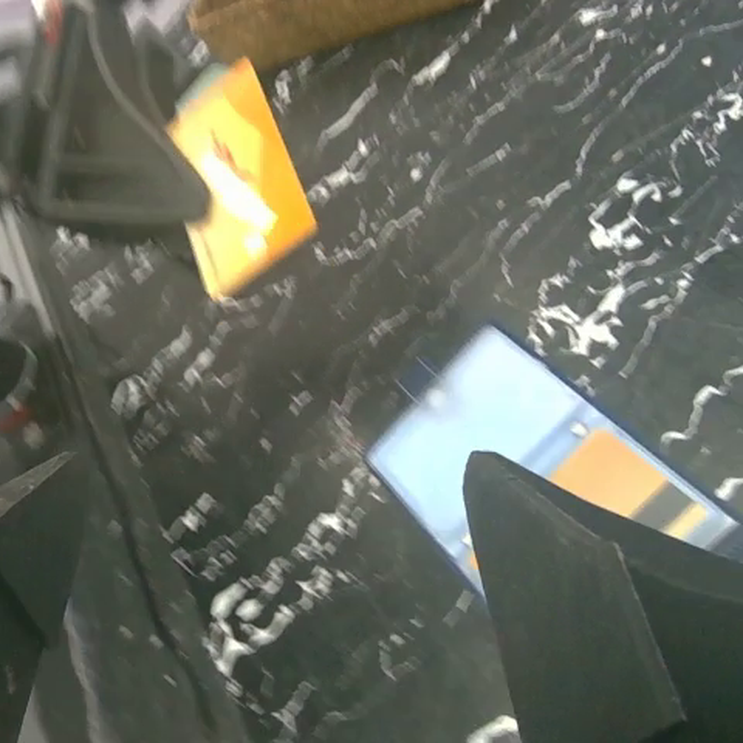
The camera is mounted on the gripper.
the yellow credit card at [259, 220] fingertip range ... 0.135 m
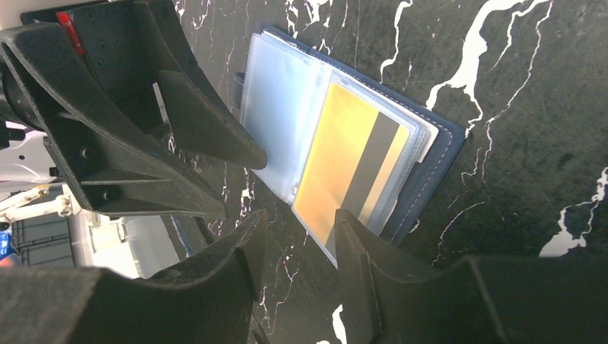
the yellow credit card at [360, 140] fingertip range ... 0.046 m
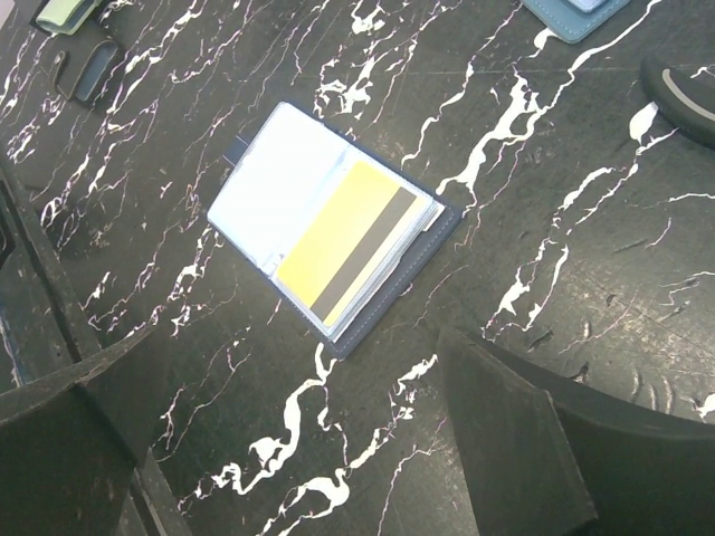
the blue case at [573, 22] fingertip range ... 0.218 m
